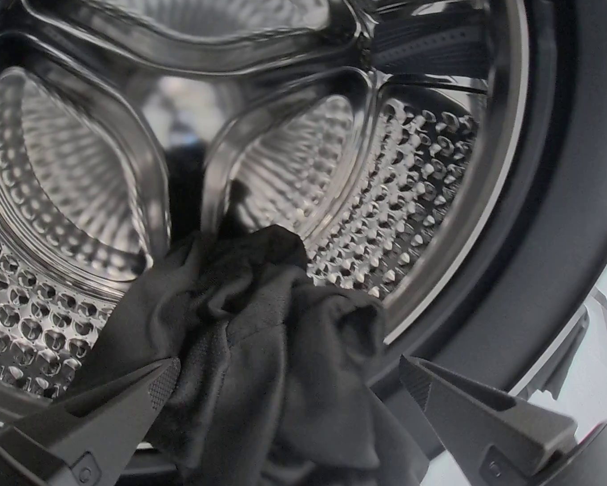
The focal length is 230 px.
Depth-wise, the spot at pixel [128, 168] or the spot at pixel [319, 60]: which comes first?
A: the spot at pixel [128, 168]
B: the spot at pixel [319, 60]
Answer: A
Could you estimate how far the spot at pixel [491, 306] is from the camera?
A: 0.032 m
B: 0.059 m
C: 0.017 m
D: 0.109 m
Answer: D
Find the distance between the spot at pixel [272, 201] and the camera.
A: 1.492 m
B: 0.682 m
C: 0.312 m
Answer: C
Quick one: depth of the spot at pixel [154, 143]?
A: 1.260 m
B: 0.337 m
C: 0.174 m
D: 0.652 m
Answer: C
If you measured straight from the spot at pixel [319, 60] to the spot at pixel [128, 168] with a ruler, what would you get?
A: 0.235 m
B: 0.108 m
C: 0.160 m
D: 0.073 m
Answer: A
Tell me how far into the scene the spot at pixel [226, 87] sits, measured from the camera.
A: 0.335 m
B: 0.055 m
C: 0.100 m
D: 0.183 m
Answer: D
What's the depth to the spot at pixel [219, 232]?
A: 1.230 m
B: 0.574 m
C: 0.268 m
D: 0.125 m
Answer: C
